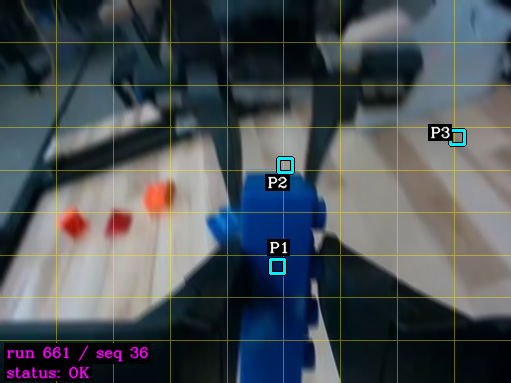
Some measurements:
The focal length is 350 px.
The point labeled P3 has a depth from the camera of 40.2cm.
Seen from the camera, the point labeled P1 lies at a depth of 9.6cm.
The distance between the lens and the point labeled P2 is 45.9cm.
